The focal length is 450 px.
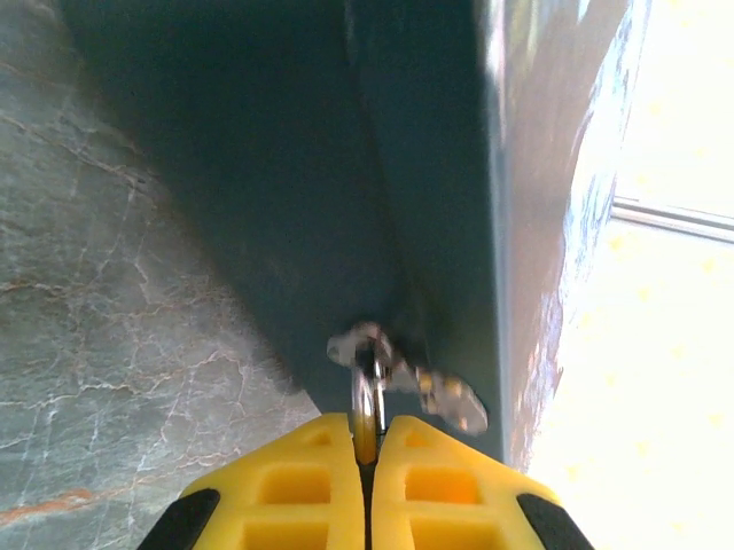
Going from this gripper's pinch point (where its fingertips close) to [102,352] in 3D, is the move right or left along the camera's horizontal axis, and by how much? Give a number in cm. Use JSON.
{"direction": "left", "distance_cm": 6.5}

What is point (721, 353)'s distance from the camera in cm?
59.9

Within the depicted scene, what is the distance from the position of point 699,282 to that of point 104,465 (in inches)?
30.40

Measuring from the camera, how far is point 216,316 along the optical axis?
0.14 meters

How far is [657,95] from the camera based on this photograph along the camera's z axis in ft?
1.77

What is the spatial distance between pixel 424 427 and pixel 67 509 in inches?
3.87

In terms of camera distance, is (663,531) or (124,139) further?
(663,531)

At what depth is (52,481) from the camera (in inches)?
4.34

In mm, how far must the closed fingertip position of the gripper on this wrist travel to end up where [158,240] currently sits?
71

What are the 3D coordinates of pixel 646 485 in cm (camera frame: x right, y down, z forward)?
(36.1, 26.5, 56.6)

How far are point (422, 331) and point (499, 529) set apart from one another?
0.04m

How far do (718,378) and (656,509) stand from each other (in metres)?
0.19

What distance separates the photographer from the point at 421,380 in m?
0.09

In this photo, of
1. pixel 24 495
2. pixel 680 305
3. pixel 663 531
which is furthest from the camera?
pixel 680 305

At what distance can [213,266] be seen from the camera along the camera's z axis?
5.06 inches

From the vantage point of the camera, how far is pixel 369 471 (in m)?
0.08

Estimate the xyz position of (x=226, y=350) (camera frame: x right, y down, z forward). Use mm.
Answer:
(-43, 23, 143)

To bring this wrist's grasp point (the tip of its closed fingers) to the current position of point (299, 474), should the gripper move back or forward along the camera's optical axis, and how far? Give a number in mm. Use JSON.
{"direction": "back", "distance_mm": 22}

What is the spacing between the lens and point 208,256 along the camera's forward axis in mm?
126

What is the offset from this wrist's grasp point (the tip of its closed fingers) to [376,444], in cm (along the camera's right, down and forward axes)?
(0.2, -0.5, -1.4)

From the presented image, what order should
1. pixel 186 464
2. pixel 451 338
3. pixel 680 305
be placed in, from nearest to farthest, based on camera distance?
1. pixel 451 338
2. pixel 186 464
3. pixel 680 305

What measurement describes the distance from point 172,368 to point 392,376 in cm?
7.0

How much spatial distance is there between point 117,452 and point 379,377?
0.08 metres

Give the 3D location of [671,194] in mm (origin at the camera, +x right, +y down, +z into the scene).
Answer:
(463, -122, 667)

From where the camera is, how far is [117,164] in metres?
0.10

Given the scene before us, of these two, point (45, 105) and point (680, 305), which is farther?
point (680, 305)

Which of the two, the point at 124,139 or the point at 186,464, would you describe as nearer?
the point at 124,139
